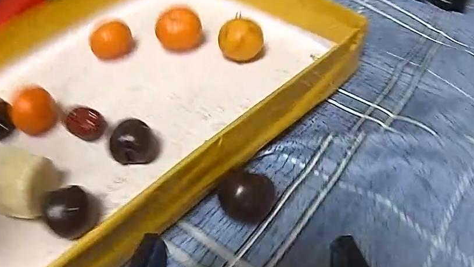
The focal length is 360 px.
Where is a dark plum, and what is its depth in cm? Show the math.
Location: (246, 195)
Endpoints: (219, 182), (271, 208)
Span in pixels = √((271 − 219)² + (208 − 182)²) = 58 px
True span ≈ 2.9 cm
Depth = focal length × true span ÷ span in pixels = 360 × 2.9 ÷ 58 = 18.0 cm
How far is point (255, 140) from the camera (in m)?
0.188
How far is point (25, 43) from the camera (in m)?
0.264
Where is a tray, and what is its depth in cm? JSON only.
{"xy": [286, 102], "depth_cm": 19.6}
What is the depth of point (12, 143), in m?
0.210
